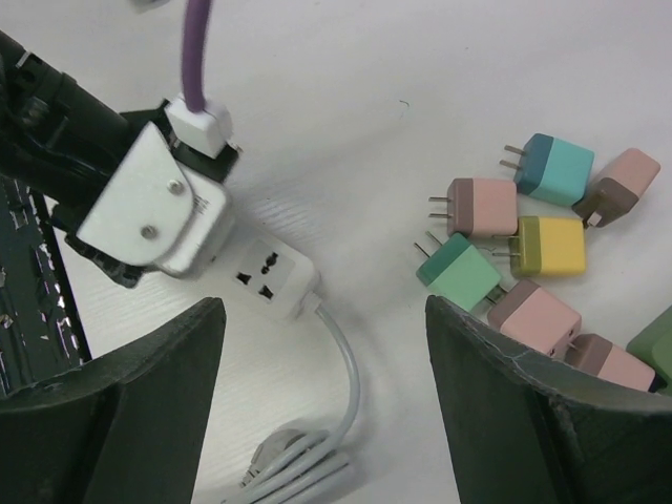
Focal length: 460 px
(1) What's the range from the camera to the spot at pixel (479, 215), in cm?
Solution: Roughly 32.3 cm.
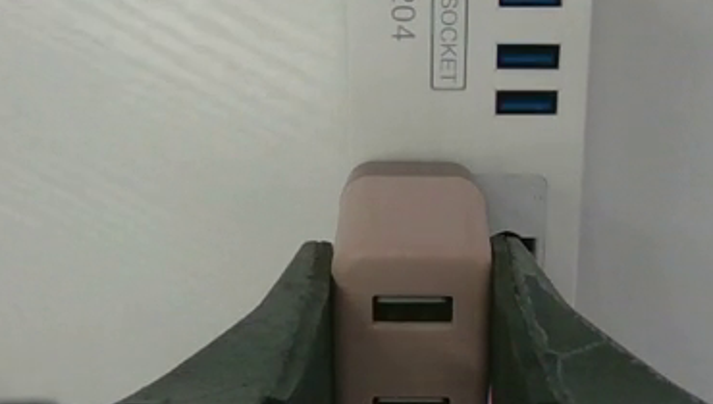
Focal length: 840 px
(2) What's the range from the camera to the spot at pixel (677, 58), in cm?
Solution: Roughly 20.2 cm.
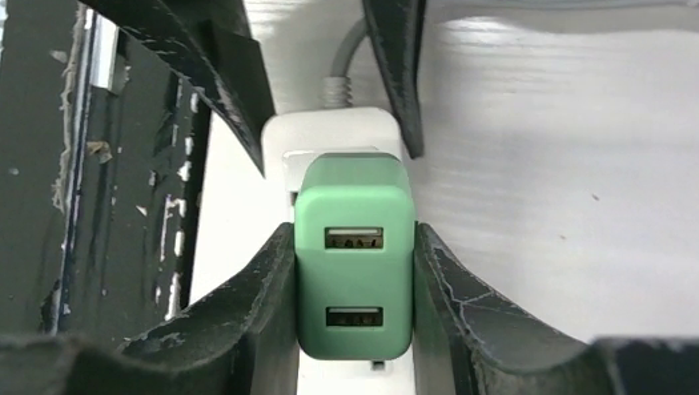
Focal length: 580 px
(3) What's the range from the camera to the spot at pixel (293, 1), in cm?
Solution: Roughly 26.0 cm.
